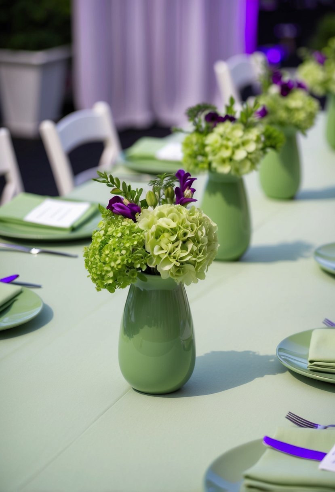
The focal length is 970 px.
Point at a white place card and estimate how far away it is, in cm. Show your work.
Pixel: (57, 213)
Edges: (23, 217), (89, 207)
Span in the image = √((89 − 23)² + (217 − 207)²) = 67 px
Physical span ≈ 13.4 cm
Depth = focal length × physical span / span in the image = 970 × 13.4 / 67 = 194.0 cm
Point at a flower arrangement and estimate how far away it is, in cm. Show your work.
Pixel: (150, 234)
Edges: (83, 255), (207, 216)
Span in the image = √((207 − 83)² + (255 − 216)²) = 130 px
Physical span ≈ 17.6 cm
Depth = focal length × physical span / span in the image = 970 × 17.6 / 130 = 131.3 cm
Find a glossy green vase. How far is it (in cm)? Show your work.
Pixel: (156, 337)
Edges: (156, 276), (156, 393)
Span in the image = 393 − 276 = 117 px
Physical span ≈ 16.6 cm
Depth = focal length × physical span / span in the image = 970 × 16.6 / 117 = 137.6 cm
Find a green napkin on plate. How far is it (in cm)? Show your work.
Pixel: (155, 151)
Edges: (125, 150), (180, 153)
Span in the image = √((180 − 125)² + (153 − 150)²) = 55 px
Physical span ≈ 13.6 cm
Depth = focal length × physical span / span in the image = 970 × 13.6 / 55 = 239.9 cm
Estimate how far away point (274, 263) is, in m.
1.852
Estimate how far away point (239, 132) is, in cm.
173.4
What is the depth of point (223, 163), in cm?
174.9
